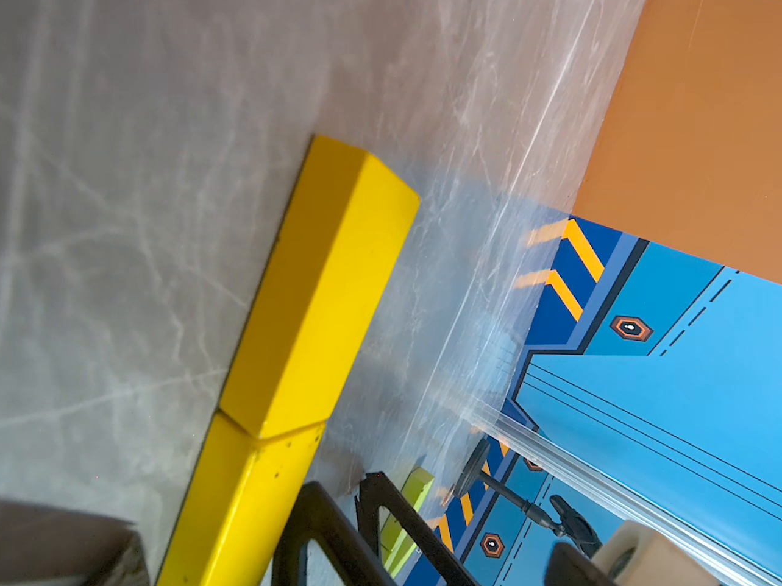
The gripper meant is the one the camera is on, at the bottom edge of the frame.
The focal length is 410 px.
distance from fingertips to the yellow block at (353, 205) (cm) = 7.6
